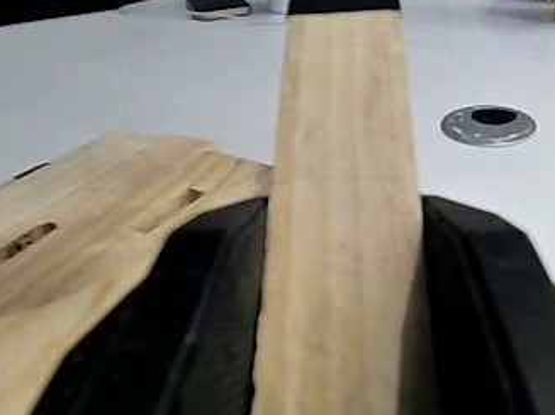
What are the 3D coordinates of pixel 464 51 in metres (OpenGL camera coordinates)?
(0.171, 0.143, -0.455)

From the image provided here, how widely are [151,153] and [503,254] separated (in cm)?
25.2

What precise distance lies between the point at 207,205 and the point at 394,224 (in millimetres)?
158

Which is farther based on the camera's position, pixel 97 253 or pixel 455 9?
pixel 455 9

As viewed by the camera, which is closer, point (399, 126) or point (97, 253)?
point (399, 126)

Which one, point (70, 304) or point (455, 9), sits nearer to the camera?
point (70, 304)

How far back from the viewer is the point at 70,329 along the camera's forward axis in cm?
18.4

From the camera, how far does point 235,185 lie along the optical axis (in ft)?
0.824

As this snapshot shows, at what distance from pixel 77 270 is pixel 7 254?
3.8 centimetres

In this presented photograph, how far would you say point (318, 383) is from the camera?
7.7 centimetres

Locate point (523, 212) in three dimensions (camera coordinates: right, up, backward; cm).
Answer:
(12.0, -0.3, -24.1)

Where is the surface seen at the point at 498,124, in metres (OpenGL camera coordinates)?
(0.142, 0.054, -0.320)

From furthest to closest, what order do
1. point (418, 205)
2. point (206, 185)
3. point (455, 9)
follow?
point (455, 9), point (206, 185), point (418, 205)

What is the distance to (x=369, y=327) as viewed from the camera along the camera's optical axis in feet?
0.265

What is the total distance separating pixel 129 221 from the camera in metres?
0.237

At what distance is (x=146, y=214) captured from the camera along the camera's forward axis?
0.240 metres

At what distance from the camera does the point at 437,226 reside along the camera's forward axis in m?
0.081

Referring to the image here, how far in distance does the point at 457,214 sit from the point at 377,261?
1.6 cm

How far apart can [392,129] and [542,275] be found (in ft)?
0.167

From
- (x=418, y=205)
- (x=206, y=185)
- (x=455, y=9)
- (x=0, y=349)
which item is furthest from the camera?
(x=455, y=9)

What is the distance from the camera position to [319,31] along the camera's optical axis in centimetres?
12.6

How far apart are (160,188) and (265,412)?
194 mm

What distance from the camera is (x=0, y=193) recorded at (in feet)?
0.916
